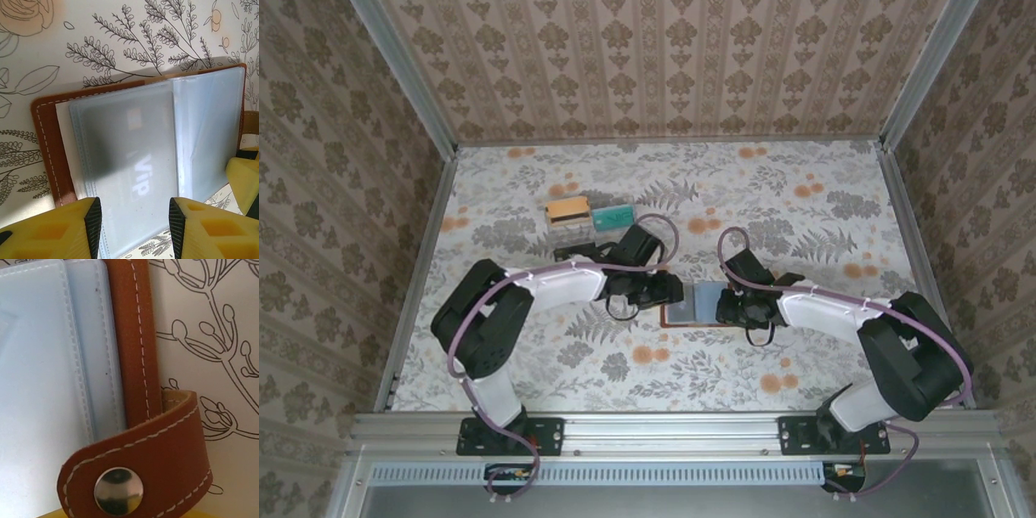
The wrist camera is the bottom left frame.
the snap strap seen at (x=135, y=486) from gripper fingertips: 3.8 centimeters
